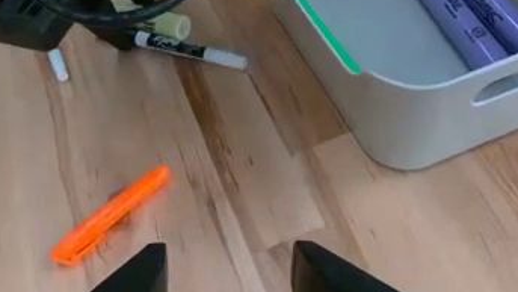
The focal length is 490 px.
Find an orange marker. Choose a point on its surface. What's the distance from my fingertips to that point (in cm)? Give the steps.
Where the fingertips would meet: at (234, 260), depth ≈ 10.9 cm
Orange marker: at (80, 242), depth ≈ 28.9 cm
Forward = object depth - fingertip depth = 28.9 - 10.9 = 18.0 cm
Right of the fingertips ≈ -7.3 cm
Down from the fingertips ≈ 2.0 cm
Straight-line distance = √(forward² + right² + down²) = √(18.0² + (-7.3)² + 2.0²) = 19.5 cm
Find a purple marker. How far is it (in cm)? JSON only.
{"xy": [506, 20], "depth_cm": 27.9}
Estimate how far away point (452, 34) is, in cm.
29.0
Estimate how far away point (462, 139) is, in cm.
25.1
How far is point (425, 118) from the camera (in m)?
0.222
